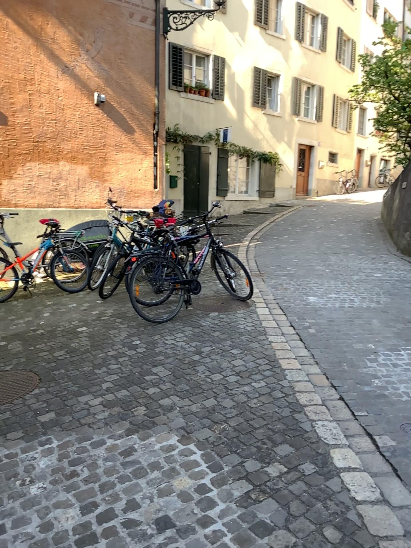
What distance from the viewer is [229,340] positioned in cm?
415

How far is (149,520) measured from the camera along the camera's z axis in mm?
1986

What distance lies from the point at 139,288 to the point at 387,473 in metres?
3.07

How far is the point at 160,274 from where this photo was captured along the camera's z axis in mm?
4848

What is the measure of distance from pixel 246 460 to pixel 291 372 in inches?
46.2

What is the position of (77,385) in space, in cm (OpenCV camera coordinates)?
(-96, 83, 339)

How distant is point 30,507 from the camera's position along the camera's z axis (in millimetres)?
2131

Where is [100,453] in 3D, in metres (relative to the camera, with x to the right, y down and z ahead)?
(-0.58, 0.99, 2.50)

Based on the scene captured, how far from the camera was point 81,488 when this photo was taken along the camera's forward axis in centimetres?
223

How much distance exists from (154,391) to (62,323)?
2.07 m

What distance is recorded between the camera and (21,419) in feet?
9.66

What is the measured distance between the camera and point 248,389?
3154 mm

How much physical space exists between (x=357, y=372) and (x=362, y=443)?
101 centimetres

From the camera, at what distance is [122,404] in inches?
120

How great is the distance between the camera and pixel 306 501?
2043 mm

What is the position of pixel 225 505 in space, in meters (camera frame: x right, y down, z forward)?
(0.08, 1.04, 2.05)

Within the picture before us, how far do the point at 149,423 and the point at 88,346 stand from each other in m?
1.59

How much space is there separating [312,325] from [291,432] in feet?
6.83
